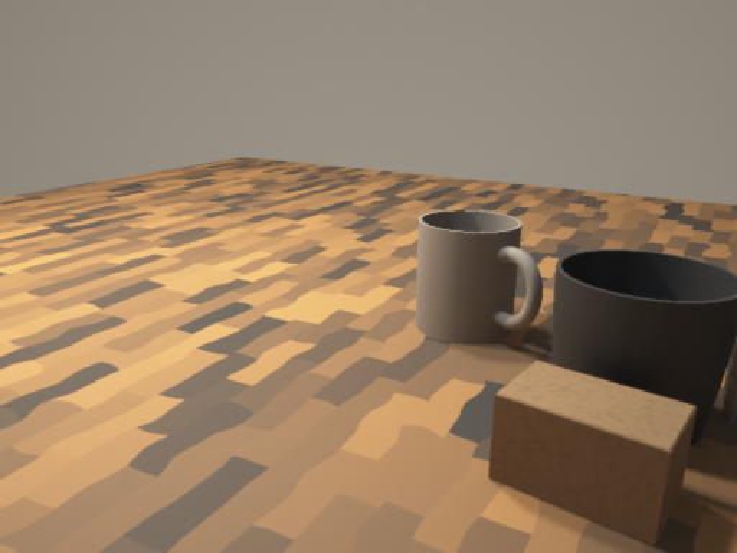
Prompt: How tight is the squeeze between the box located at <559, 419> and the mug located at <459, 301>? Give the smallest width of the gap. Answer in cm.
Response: 9.2

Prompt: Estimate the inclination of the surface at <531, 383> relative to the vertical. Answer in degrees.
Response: 90

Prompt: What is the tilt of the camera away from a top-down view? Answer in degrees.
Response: 72

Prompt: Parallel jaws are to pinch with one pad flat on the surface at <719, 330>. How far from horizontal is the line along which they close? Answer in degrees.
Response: 3

